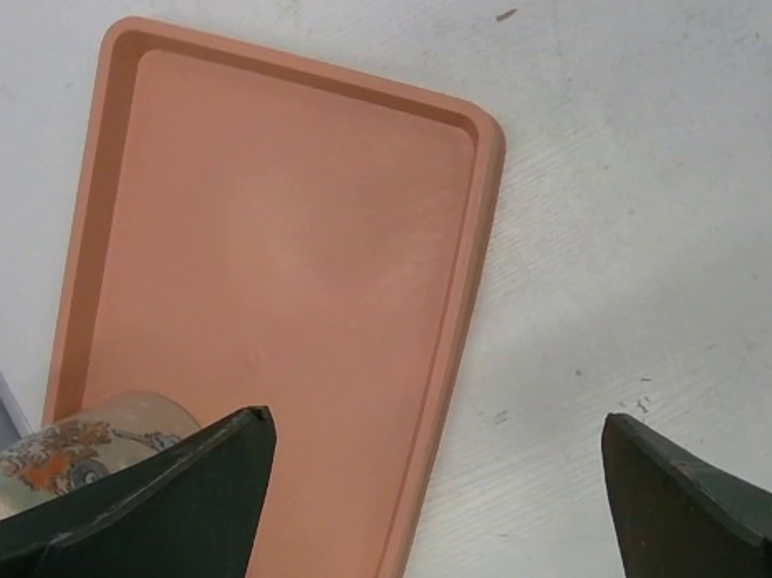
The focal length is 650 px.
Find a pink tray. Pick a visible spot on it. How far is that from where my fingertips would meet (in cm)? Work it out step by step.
Where the fingertips would meet: at (433, 425), depth ≈ 14.9 cm
Pink tray: at (260, 277), depth ≈ 38.4 cm
Ahead = object depth - fingertip depth = 38.4 - 14.9 = 23.5 cm
Right of the fingertips ≈ -11.0 cm
Down from the fingertips ≈ -6.0 cm
Straight-line distance = √(ahead² + right² + down²) = √(23.5² + (-11.0)² + (-6.0)²) = 26.6 cm
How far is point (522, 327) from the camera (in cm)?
38.4
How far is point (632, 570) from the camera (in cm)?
12.6
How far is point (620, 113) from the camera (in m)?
0.365
